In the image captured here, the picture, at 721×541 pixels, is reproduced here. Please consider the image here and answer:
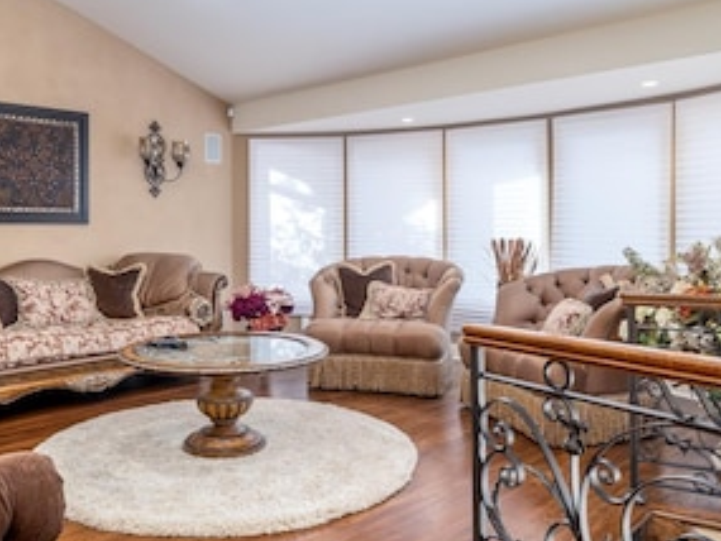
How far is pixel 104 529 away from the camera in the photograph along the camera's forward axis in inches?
102

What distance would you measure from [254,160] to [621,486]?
474cm

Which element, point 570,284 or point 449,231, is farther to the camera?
point 449,231

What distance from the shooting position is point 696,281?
11.9 ft

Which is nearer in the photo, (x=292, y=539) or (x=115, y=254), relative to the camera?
(x=292, y=539)

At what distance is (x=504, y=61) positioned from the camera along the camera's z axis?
15.3 ft

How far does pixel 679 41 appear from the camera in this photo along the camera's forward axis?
3.91 meters

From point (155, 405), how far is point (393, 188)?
3289 mm

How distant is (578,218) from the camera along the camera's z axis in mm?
5570

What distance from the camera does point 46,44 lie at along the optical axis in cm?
508

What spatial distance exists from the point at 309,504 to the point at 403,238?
155 inches

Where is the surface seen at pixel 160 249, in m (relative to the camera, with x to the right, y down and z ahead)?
(-1.97, -0.22, 6.04)

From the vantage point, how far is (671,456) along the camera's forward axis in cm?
387

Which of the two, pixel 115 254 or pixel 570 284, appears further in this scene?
pixel 115 254

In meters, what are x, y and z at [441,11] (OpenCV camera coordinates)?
(0.53, -1.79, 4.35)

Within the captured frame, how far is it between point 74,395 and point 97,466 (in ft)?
5.52

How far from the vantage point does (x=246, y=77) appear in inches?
233

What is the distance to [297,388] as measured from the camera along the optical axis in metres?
5.00

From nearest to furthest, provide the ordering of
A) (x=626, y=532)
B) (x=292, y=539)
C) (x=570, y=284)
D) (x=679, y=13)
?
1. (x=626, y=532)
2. (x=292, y=539)
3. (x=679, y=13)
4. (x=570, y=284)

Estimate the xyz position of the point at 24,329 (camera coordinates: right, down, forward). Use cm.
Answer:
(-249, 43, 450)

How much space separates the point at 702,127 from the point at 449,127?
2.16 m

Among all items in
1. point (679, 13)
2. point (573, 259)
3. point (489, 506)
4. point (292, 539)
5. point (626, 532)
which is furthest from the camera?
point (573, 259)

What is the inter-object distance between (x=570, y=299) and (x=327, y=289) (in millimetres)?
1980
